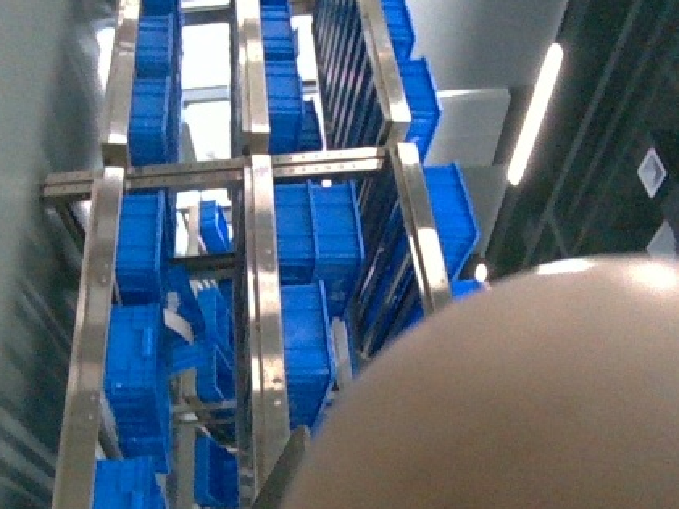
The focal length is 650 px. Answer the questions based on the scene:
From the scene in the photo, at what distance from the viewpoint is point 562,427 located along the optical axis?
2.41 inches

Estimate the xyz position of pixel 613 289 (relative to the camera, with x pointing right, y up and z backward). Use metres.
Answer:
(0.029, -0.004, -0.071)

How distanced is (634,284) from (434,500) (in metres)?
0.032

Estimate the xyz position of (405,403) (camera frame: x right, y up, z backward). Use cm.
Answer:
(0.7, -1.6, -6.9)

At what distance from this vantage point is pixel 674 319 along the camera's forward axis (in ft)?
0.217

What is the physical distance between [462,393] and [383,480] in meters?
0.012

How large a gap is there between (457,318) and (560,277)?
1.3 cm

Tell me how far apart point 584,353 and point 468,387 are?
12 millimetres

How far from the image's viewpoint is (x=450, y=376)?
0.068 metres

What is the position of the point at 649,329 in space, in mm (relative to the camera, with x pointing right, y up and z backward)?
(31, -8, -66)

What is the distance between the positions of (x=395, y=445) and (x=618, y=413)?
21 millimetres

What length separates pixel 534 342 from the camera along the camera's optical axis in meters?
0.068

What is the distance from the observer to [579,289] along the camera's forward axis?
72 mm

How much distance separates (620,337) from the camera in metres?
0.066

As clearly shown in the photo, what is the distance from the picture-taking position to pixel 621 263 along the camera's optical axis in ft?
0.275

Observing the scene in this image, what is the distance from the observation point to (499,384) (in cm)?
6.6

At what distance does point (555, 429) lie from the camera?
0.201ft
